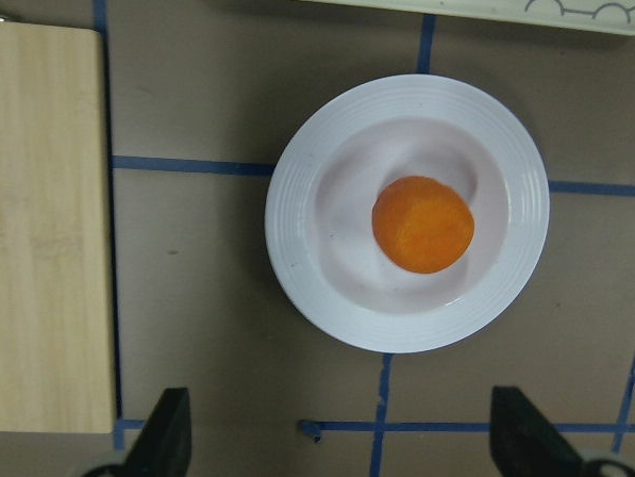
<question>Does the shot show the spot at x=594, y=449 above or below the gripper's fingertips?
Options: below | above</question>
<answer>below</answer>
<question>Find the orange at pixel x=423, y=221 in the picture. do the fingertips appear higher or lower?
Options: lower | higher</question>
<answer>lower</answer>
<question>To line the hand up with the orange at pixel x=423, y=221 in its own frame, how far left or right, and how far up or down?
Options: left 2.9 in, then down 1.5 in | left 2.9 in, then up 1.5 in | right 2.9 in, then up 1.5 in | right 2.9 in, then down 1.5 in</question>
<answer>right 2.9 in, then up 1.5 in</answer>
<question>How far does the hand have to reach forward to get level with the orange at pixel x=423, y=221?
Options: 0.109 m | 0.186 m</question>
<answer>0.186 m</answer>
